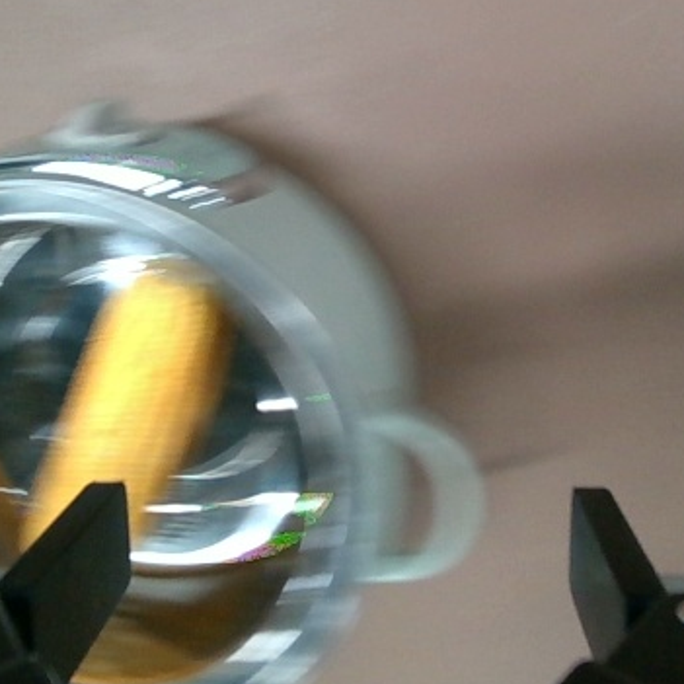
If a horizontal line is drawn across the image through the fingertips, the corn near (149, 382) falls above it.
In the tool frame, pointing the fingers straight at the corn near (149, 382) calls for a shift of 0.099 metres left and 0.024 metres down.
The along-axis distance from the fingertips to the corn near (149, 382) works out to 0.160 metres.
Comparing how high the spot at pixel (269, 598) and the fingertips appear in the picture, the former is lower.
